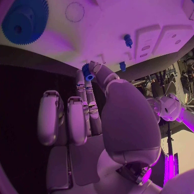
### How long would a straight line from the surface at (126, 67) to the surface at (79, 40) be? A rough figure will do.
228 millimetres

### How long would a straight line from the surface at (158, 53) to the surface at (98, 24) be? A rough figure will do.
226 millimetres

### How long would a straight line from the surface at (73, 64) to the surface at (113, 19) be? A rough figure will do.
127 millimetres

### Tell me the distance between the camera and the surface at (158, 53). A rough figure will do.
155 millimetres

### What's farther from the viewpoint: the surface at (113, 19) or the surface at (126, 67)?
The surface at (126, 67)

